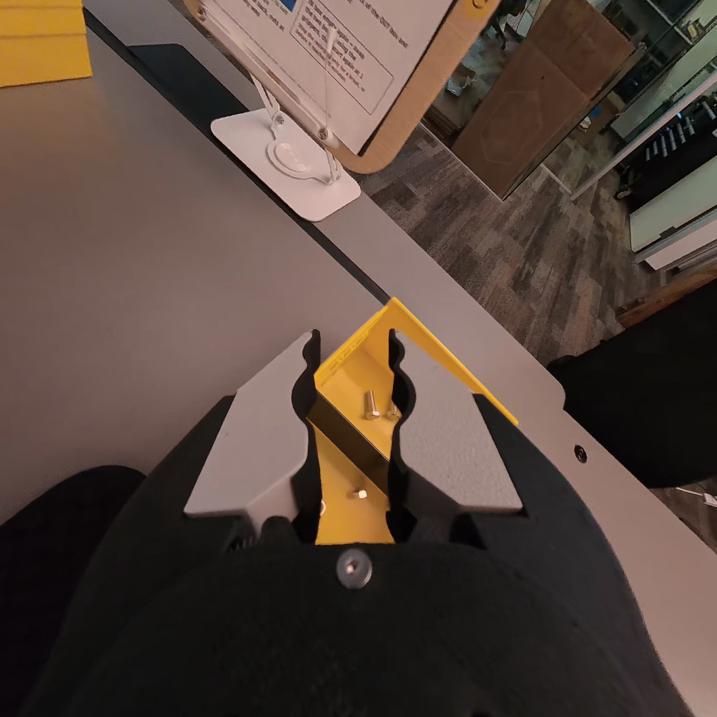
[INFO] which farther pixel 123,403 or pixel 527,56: Pixel 527,56.
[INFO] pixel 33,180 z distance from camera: 0.336 meters.
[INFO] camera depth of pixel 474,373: 0.511 meters.
